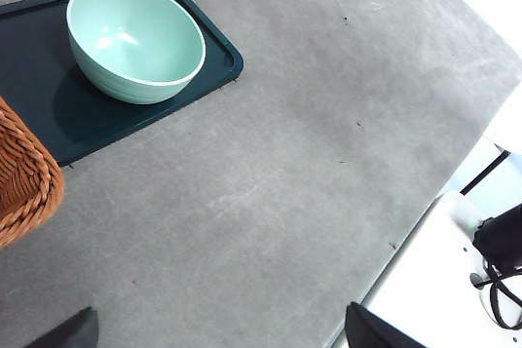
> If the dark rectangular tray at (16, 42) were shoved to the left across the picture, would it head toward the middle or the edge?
the edge
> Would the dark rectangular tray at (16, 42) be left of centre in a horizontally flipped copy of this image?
no
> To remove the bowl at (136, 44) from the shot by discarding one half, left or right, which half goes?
left
